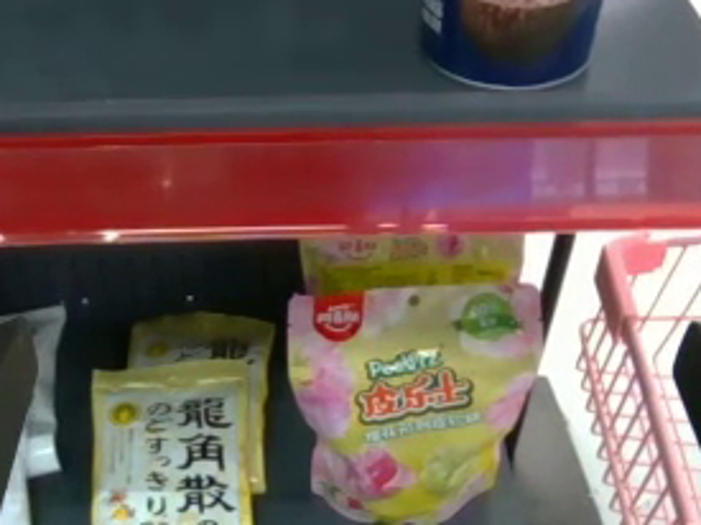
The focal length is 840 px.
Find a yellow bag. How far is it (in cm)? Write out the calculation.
Position in the image: (169, 411)
Endpoints: (96, 472), (244, 466)
Span in pixels = √((244 - 96)² + (472 - 466)²) = 148 px
True span ≈ 12.2 cm
Distance from the camera = focal length × true span / span in pixels = 840 × 12.2 / 148 = 69.2 cm
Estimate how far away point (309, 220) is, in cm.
31.1
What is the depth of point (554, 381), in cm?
140.7
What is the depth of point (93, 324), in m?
0.813
